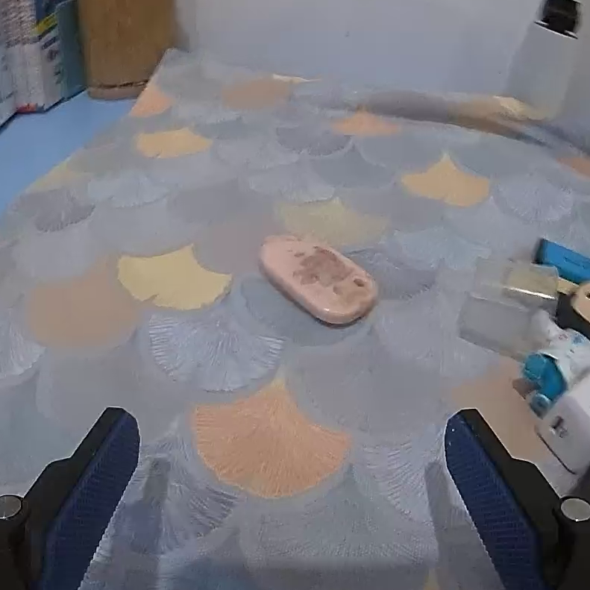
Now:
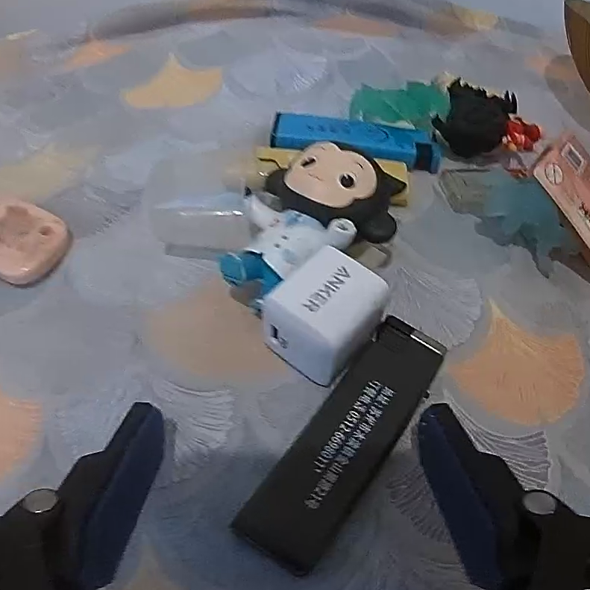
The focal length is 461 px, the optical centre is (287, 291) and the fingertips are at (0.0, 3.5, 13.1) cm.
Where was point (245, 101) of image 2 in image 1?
[508, 217]
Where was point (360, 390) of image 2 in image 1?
out of view
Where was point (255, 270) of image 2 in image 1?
[548, 371]
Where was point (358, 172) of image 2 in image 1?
out of view
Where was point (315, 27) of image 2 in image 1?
[558, 161]
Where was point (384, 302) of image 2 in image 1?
out of view
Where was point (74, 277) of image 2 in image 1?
[380, 333]
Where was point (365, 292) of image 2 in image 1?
out of view
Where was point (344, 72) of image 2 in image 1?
[584, 213]
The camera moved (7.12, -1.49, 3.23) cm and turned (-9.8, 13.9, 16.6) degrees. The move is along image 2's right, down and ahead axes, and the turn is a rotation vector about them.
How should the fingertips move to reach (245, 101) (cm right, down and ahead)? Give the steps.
Same point in image 1: (508, 217)
Lens distortion: too large to triangulate
Depth by eye: about 23.8 cm
Right of the camera: about -2.3 cm
Down from the camera: about -10.4 cm
From the fingertips = (right, down, depth) - fingertips = (-2.3, -10.4, 23.8) - (0.0, 3.5, 13.1) = (-2.3, -13.9, 10.7) cm
Would closing now pinch that exact spot? no
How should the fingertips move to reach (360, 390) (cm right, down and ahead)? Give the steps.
Same point in image 1: out of view, so can't triangulate
Depth by eye: about 12.6 cm
Right of the camera = (x - centre x) * depth / focal length = (360 - 287) * 12.6 / 461 = 2.0 cm
Down from the camera = (y - centre y) * depth / focal length = (390 - 291) * 12.6 / 461 = 2.7 cm
From the fingertips = (right, down, depth) - fingertips = (2.0, 2.7, 12.6) - (0.0, 3.5, 13.1) = (2.0, -0.8, -0.5) cm
Would closing now pinch that exact spot? maybe
